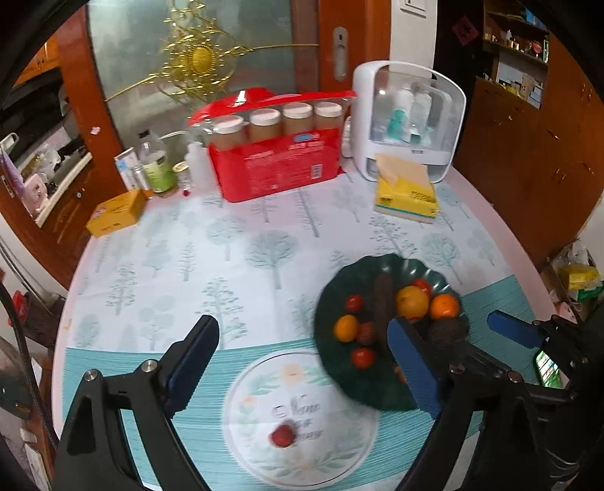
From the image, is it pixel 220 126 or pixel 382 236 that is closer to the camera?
pixel 220 126

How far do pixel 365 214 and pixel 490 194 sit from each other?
6.226 ft

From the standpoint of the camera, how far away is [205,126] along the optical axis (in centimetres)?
34.5

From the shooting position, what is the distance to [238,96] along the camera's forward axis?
0.354m

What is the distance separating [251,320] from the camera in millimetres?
335

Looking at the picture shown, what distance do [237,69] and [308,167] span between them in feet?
1.110

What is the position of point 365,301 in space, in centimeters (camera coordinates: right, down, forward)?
(9.8, 6.9, 33.9)

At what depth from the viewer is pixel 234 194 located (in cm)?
48.0

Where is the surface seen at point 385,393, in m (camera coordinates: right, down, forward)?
(0.109, 0.177, 0.247)

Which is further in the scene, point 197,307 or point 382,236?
point 382,236

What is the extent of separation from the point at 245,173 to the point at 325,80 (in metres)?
0.350

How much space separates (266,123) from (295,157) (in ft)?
0.324

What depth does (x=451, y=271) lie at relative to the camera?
367mm

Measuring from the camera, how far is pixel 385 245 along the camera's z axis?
1.346 feet

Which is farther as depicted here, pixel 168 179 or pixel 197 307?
pixel 168 179

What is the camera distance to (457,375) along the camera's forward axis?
0.202 feet

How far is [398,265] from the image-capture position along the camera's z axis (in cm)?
35.8
